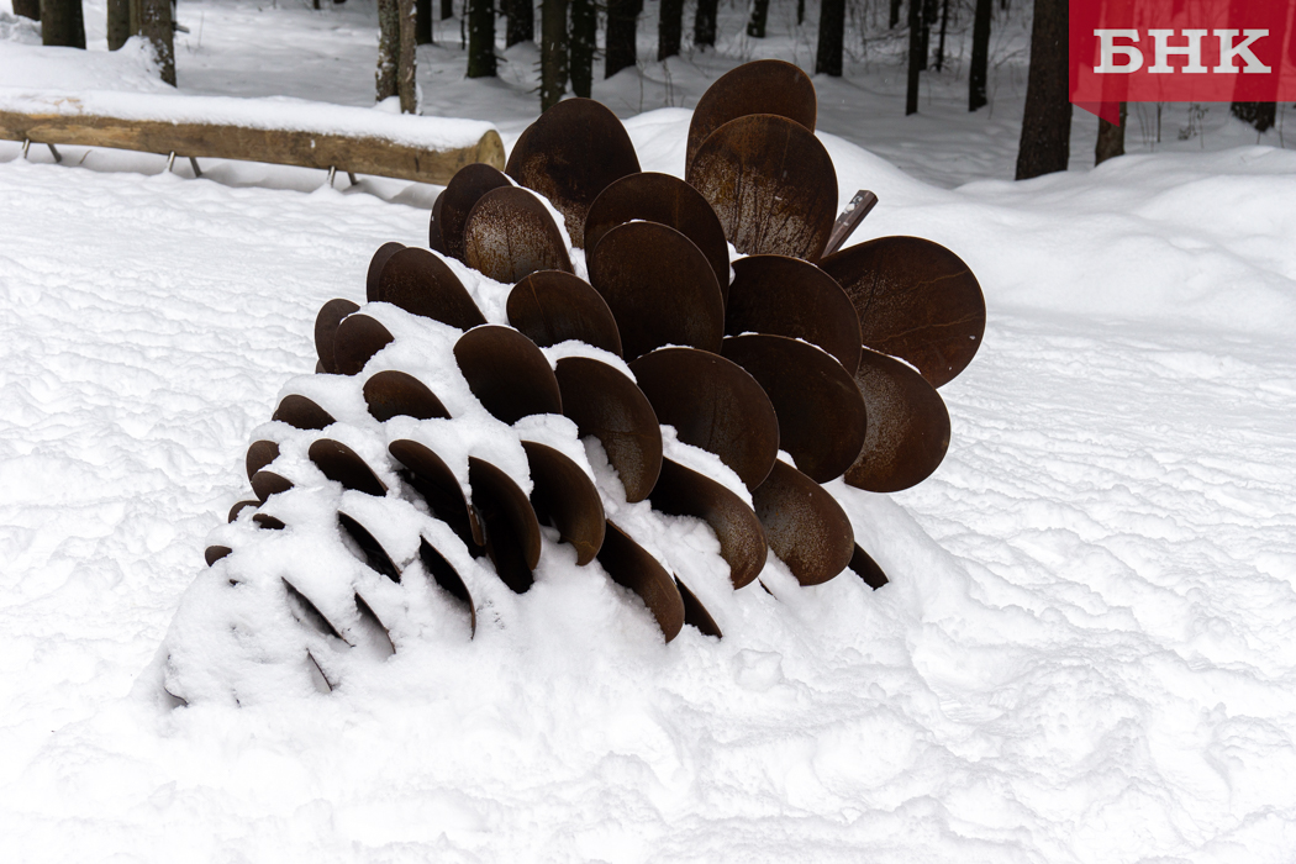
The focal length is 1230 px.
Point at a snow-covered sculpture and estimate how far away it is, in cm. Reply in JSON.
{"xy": [585, 398], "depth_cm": 269.6}
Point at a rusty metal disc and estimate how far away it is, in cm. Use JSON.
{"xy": [913, 303], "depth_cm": 308.0}
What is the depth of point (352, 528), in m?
2.531
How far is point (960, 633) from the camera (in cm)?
330.4
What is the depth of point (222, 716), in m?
2.545
